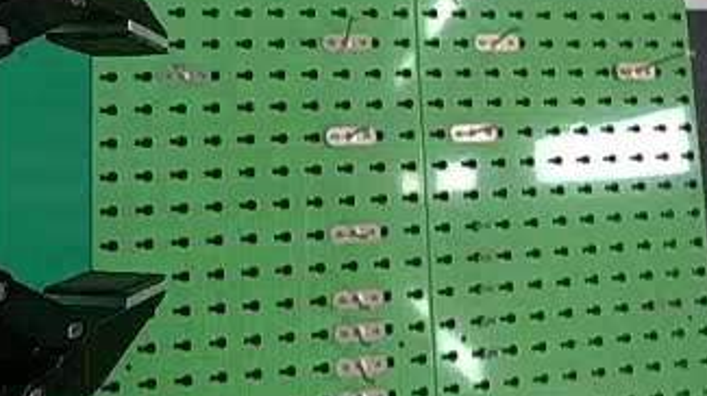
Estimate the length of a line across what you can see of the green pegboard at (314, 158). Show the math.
True span ≈ 109.4 cm
Edges: (94, 158), (697, 158)
Span in the image = 697 − 94 = 603 px
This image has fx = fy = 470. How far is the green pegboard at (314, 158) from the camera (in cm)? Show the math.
Distance from the camera = focal length × true span / span in the image = 470 × 109.4 / 603 = 85.3 cm
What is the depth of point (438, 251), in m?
0.820
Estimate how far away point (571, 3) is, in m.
0.893
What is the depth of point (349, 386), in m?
0.789
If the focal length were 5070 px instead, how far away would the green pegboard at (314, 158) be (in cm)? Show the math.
Distance from the camera = focal length × true span / span in the image = 5070 × 109.4 / 603 = 919.8 cm
